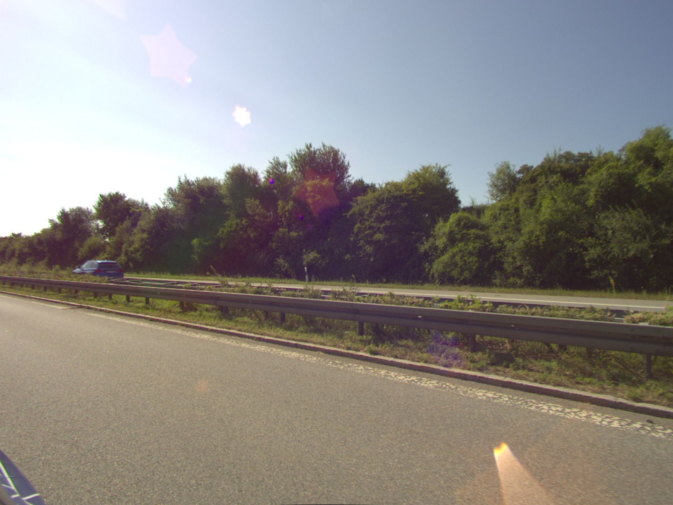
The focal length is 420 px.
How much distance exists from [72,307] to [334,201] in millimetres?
20836

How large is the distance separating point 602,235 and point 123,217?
193ft

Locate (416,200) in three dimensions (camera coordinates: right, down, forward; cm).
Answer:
(535, -340, 2831)

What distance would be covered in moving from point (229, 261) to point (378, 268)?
17260 millimetres

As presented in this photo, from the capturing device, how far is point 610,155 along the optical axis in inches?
858

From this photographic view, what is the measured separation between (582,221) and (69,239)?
247 feet

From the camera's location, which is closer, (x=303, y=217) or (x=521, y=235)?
(x=521, y=235)

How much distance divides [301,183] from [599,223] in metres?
21.6

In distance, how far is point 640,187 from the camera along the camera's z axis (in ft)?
62.5

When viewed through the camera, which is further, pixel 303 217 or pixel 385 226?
pixel 303 217

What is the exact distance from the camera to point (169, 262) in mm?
45054

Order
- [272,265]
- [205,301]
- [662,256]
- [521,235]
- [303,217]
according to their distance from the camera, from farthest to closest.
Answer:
1. [272,265]
2. [303,217]
3. [521,235]
4. [662,256]
5. [205,301]

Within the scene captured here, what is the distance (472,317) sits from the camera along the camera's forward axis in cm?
560

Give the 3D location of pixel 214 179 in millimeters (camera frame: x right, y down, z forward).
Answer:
(-12473, -7219, 42710)

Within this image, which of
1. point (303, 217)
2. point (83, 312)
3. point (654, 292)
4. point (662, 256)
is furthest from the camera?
point (303, 217)

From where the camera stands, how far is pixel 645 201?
59.7ft

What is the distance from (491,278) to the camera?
21.1 m

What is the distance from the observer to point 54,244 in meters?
71.0

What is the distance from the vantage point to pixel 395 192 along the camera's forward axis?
28.6 meters

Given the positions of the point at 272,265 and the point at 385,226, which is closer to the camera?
the point at 385,226

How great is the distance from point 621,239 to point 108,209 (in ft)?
207

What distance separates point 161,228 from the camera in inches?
1766

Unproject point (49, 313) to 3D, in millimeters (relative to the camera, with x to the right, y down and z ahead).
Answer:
(-7867, 1633, 11388)
